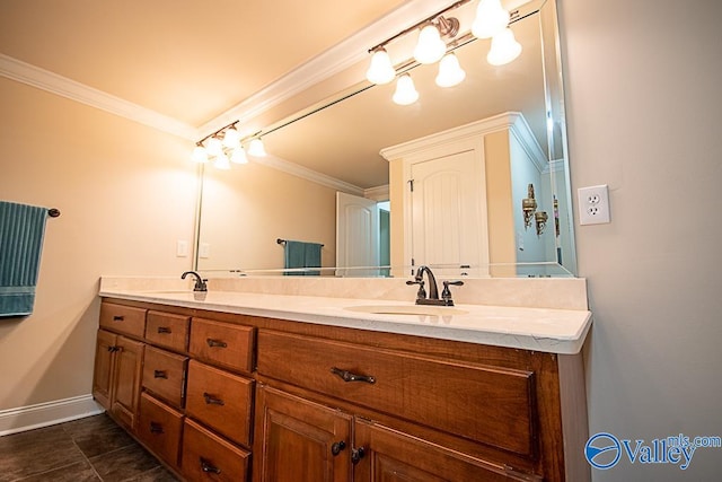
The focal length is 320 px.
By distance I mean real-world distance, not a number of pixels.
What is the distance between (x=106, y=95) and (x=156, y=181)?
2.00ft

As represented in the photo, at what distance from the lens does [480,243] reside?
1.29 meters

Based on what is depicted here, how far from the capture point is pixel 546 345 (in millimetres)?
562

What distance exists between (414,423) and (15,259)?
236cm

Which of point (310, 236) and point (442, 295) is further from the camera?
point (310, 236)

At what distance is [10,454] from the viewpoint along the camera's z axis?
1.58m

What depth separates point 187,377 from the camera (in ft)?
4.18

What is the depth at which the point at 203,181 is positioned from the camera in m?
2.62

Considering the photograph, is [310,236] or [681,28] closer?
[681,28]

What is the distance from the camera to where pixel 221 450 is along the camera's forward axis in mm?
1081

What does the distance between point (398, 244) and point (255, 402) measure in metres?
0.87

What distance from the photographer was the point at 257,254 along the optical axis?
223 cm

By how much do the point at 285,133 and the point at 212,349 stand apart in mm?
1441

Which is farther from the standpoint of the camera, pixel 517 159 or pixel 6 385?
pixel 6 385

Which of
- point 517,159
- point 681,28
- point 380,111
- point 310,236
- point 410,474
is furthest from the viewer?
point 310,236

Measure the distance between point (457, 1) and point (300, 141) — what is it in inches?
44.6

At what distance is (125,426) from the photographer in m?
1.66

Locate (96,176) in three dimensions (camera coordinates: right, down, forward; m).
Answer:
(-1.76, -0.43, 2.14)

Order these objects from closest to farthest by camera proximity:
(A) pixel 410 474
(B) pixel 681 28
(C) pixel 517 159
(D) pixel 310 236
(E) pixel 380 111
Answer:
(A) pixel 410 474 → (B) pixel 681 28 → (C) pixel 517 159 → (E) pixel 380 111 → (D) pixel 310 236

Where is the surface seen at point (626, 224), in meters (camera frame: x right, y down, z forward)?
(0.77, -0.05, 0.93)

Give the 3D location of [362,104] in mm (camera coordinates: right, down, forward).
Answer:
(9, -729, 1711)

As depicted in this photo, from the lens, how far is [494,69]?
132 centimetres

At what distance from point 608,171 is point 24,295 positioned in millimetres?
2833
